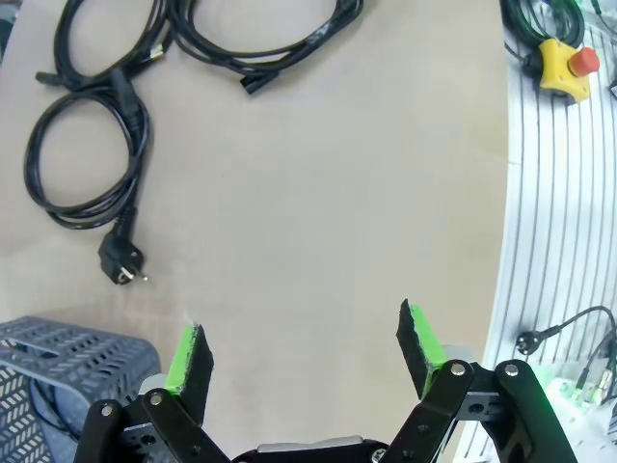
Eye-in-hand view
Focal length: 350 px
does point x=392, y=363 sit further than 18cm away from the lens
yes
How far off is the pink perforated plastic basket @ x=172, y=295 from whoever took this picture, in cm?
This image doesn't seem to have a pink perforated plastic basket in it.
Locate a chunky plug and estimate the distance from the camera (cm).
x=120, y=257, 26.6cm
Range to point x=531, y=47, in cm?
39.8cm
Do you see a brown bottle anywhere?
no
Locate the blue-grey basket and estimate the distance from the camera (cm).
x=58, y=357, 21.9cm
